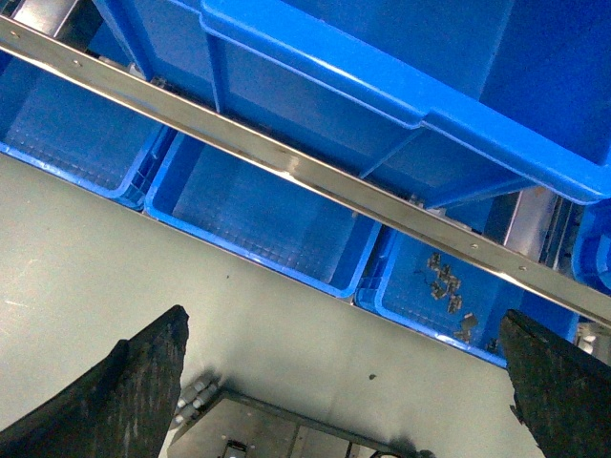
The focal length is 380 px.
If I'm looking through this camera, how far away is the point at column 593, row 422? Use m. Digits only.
0.070

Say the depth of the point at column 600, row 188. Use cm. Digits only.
18.0

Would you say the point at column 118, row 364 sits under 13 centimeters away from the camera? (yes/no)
yes

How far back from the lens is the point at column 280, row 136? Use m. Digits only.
0.319

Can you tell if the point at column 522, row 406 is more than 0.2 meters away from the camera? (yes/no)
no

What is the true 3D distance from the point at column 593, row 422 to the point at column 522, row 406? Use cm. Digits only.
2.0

